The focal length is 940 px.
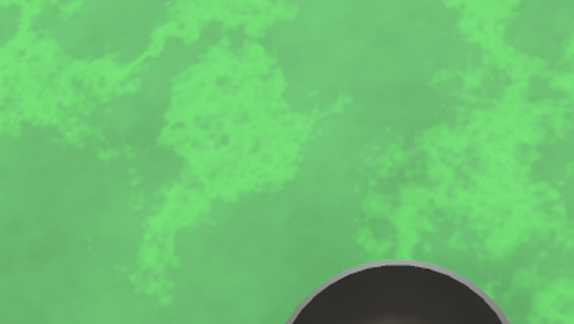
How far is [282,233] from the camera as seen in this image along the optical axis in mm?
530

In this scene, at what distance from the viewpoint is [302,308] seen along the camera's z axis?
455mm

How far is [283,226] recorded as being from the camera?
1.743ft

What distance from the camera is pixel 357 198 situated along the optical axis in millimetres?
532

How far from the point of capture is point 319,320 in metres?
0.470

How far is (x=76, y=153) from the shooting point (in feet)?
1.890

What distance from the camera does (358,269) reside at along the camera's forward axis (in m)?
0.459

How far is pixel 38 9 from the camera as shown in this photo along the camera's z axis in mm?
631

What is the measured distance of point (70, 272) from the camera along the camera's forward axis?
540 millimetres

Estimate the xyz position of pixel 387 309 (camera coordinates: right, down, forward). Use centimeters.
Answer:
(5.2, 7.6, 48.0)
